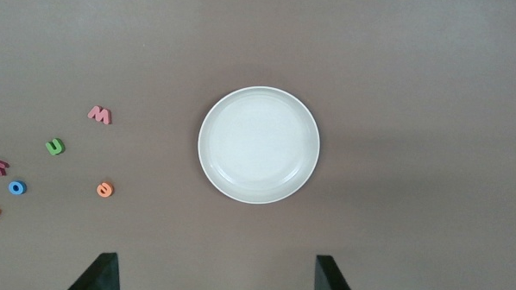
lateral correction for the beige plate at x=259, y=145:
4.4 centimeters to the right.
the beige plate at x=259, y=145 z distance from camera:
56.4 centimeters.
